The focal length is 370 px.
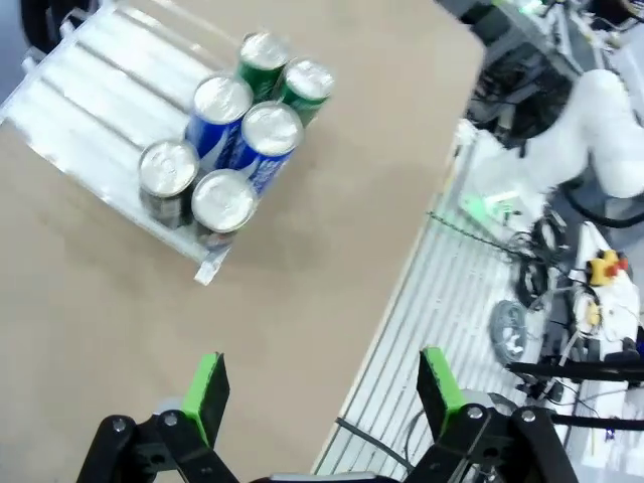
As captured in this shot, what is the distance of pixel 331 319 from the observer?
0.447 meters

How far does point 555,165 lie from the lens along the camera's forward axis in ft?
1.977

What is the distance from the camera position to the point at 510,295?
2.542ft

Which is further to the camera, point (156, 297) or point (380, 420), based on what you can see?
point (380, 420)

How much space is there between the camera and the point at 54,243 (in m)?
0.330

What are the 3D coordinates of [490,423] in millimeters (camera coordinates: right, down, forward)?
(51, 55, 93)

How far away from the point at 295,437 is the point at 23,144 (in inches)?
19.62

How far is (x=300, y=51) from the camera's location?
0.503m

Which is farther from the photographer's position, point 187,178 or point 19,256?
point 19,256

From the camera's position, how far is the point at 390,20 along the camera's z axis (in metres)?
0.604

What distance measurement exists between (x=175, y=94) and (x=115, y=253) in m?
0.214

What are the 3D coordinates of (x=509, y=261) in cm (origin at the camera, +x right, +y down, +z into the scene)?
(44.6, 4.1, 79.1)

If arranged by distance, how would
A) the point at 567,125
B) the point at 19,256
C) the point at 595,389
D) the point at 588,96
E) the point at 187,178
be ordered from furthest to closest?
the point at 595,389, the point at 567,125, the point at 588,96, the point at 19,256, the point at 187,178

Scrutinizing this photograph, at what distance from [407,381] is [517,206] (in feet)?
1.496

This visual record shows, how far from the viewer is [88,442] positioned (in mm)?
301

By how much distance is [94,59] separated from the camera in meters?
0.373

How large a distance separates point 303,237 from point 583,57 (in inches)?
70.58

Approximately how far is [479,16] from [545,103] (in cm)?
73.8

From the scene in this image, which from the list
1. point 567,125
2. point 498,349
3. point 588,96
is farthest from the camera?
point 498,349

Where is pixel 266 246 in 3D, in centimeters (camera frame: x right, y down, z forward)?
(-6.9, 0.3, 43.1)

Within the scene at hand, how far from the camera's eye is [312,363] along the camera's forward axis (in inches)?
16.78

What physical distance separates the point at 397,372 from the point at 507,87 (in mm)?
1852
